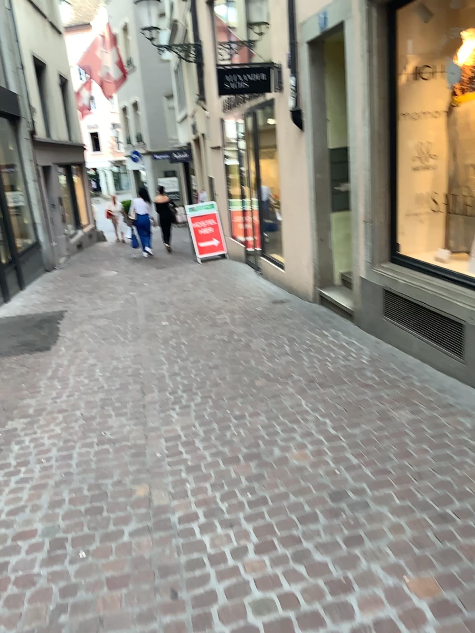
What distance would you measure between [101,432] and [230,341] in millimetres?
1694

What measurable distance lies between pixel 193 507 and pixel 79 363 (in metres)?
2.38

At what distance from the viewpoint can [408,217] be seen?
15.1ft

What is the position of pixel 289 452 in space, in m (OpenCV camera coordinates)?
(0.29, 0.79, 2.92)

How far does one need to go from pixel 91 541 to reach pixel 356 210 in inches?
134

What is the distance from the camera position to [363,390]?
3.62m

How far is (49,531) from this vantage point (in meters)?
2.41

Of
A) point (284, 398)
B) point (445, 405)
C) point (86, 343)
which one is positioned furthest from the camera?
point (86, 343)

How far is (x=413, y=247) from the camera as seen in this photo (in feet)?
15.3

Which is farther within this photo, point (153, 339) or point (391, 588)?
point (153, 339)

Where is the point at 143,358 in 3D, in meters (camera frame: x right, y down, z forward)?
(-0.81, 0.43, 4.58)

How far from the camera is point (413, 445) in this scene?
283 centimetres

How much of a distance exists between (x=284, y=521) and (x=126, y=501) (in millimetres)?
800

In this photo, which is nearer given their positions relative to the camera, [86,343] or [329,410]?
[329,410]

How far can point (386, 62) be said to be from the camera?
13.8ft

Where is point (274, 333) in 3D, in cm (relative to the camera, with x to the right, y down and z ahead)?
(35, 22, 485)

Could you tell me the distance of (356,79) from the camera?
4203mm

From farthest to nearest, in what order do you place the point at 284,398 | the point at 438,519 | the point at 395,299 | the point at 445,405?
1. the point at 395,299
2. the point at 284,398
3. the point at 445,405
4. the point at 438,519

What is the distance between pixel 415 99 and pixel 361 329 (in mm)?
1979

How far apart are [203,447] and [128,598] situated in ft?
3.80

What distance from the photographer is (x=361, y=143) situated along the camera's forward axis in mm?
4344

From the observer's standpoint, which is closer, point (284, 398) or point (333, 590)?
point (333, 590)

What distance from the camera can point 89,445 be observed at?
3.24m
